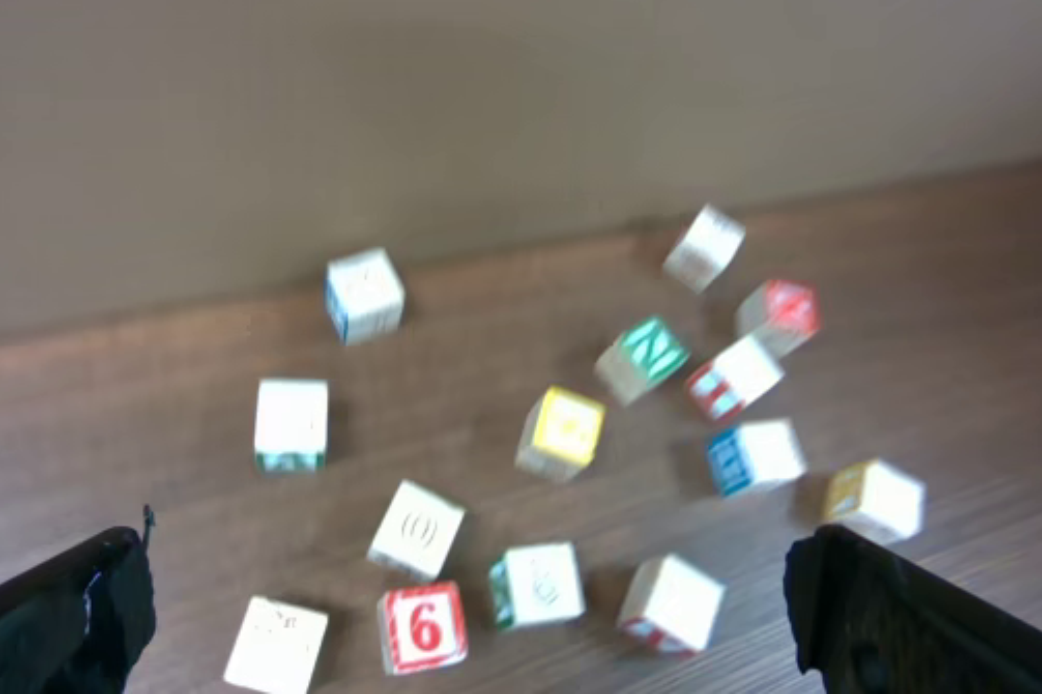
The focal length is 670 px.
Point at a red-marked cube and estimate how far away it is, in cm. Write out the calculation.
Pixel: (423, 628)
Edge pixels: (382, 634), (463, 622)
Size in the image = sqrt((463 - 382)^2 + (634 - 622)^2) = 82 px
Real size ≈ 3.2 cm
Distance = focal length * real size / size in the image = 670 * 3.2 / 82 = 26.1 cm
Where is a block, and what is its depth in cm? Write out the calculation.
Pixel: (276, 651)
Edge pixels: (239, 638), (316, 660)
Size in the image = sqrt((316 - 239)^2 + (660 - 638)^2) = 80 px
Real size ≈ 3.0 cm
Distance = focal length * real size / size in the image = 670 * 3.0 / 80 = 25.1 cm
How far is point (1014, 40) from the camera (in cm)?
40.2
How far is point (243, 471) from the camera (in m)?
0.304
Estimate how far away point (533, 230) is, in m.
0.396
